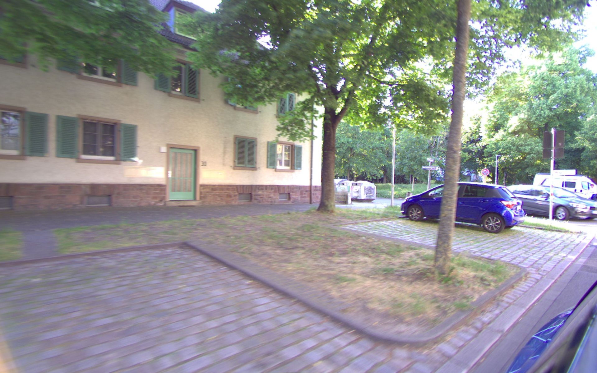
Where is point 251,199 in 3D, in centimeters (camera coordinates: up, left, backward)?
(-78, 216, -1548)

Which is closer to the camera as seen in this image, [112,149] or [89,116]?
[89,116]

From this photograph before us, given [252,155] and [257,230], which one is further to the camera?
[252,155]

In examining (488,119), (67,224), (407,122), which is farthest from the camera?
(488,119)

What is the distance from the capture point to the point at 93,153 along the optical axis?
1124 cm

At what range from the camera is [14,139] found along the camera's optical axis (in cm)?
980

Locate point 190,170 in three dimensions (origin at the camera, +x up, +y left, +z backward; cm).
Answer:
(55, 460, -1363)

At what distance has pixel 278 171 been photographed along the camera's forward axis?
16.6 metres

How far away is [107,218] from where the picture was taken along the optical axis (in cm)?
871

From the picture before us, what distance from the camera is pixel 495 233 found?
915 centimetres

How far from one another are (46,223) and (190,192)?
6083 millimetres

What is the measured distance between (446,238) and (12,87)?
1341 centimetres

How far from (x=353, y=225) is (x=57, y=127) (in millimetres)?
10128

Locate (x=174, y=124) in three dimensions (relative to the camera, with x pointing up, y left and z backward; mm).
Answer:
(2344, 4975, -12848)

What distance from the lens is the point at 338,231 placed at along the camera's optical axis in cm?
798

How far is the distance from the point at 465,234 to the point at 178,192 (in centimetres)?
1080

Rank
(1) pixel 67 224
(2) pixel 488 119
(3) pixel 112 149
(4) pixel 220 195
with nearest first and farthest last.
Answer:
(1) pixel 67 224, (3) pixel 112 149, (4) pixel 220 195, (2) pixel 488 119

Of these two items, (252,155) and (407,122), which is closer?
(407,122)

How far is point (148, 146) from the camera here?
12202 mm

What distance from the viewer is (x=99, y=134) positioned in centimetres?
1124

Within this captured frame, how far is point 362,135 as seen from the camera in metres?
37.3

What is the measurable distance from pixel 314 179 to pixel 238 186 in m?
5.19

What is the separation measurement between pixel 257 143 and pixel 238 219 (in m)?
6.89
